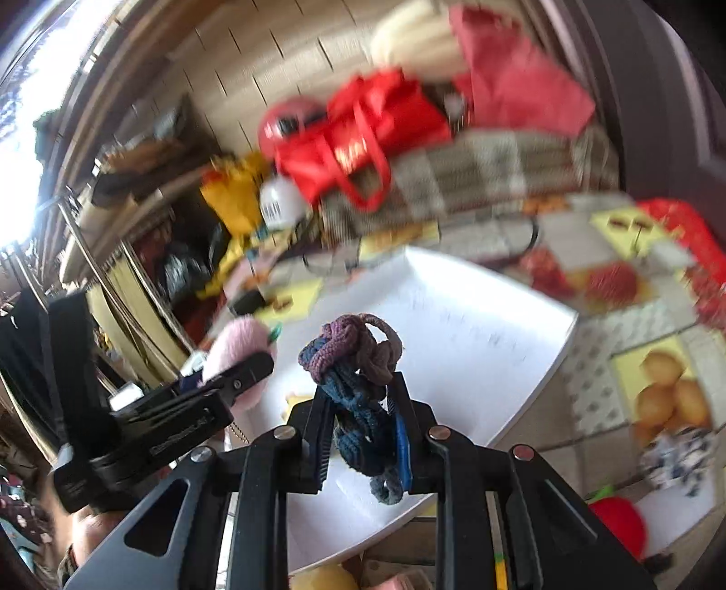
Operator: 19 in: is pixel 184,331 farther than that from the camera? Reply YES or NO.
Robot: YES
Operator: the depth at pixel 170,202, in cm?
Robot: Close to 86.4 cm.
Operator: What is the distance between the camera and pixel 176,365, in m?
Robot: 0.991 m or so.
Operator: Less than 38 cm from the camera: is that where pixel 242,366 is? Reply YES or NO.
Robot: YES
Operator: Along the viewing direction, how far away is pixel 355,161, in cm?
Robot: I'd say 52.6 cm.
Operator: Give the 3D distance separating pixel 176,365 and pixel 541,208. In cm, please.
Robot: That's roughly 131.9 cm.
